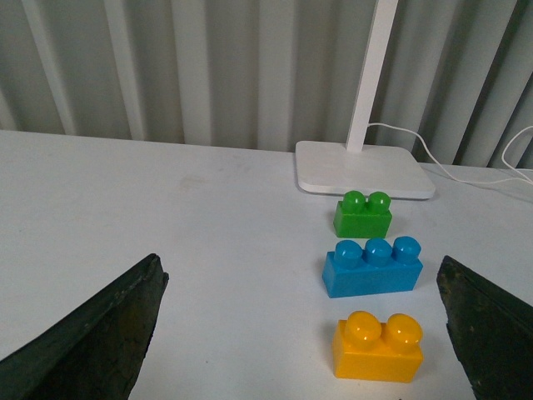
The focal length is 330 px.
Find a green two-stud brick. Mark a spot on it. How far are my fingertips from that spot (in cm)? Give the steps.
Where the fingertips would meet: pixel (299, 265), depth ≈ 10.2 cm
Green two-stud brick: pixel (364, 214), depth ≈ 40.5 cm
Forward = object depth - fingertip depth = 40.5 - 10.2 = 30.3 cm
Right of the fingertips ≈ 10.9 cm
Down from the fingertips ≈ -0.7 cm
Total distance = √(forward² + right² + down²) = √(30.3² + 10.9² + (-0.7)²) = 32.2 cm
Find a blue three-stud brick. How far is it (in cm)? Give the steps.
Pixel: (372, 266)
Edges: (323, 270), (420, 261)
Apparent span = √((420 - 323)² + (270 - 261)²) = 97 px
Real span ≈ 9.9 cm
Distance from the camera = focal length · real span / apparent span = 330 · 9.9 / 97 = 33.7 cm
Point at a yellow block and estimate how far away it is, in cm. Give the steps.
Pixel: (379, 347)
Edges: (332, 343), (420, 349)
Apparent span = √((420 - 332)² + (349 - 343)²) = 88 px
Real span ≈ 6.7 cm
Distance from the camera = focal length · real span / apparent span = 330 · 6.7 / 88 = 25.1 cm
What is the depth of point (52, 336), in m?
0.065
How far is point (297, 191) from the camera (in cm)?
52.5
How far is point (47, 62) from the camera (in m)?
0.606
